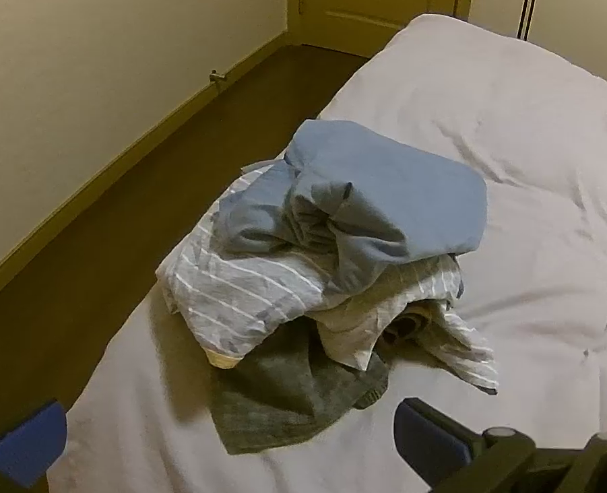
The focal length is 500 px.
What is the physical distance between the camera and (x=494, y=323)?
605 mm

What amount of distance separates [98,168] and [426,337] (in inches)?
52.17

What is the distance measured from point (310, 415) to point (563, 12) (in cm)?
220.0

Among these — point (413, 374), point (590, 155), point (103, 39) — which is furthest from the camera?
point (103, 39)

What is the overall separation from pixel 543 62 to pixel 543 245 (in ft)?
2.388

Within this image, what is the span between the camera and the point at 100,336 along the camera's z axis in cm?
123.2

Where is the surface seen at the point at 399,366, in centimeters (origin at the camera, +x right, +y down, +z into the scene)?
(10.8, 13.0, 53.9)

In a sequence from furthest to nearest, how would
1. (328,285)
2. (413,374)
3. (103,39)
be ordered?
(103,39), (413,374), (328,285)

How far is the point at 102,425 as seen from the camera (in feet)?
1.570

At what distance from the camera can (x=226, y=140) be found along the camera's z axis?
186.6cm

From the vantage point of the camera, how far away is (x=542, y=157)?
2.753 feet

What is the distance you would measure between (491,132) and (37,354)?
1201mm

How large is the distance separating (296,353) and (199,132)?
5.181 ft

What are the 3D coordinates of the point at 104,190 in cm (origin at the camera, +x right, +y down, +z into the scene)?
(-67.1, -20.0, 160.9)

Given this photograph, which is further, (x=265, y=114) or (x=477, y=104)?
(x=265, y=114)

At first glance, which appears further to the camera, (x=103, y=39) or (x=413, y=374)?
(x=103, y=39)

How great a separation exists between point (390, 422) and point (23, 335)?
1107mm

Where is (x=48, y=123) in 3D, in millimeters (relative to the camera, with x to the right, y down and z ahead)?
(-711, -363, 1261)

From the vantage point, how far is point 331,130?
1.871 ft

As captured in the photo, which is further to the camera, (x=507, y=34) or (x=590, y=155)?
(x=507, y=34)

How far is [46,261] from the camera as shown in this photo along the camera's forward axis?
1383 millimetres

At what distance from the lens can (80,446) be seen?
47.4 cm

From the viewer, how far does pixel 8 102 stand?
3.607 feet
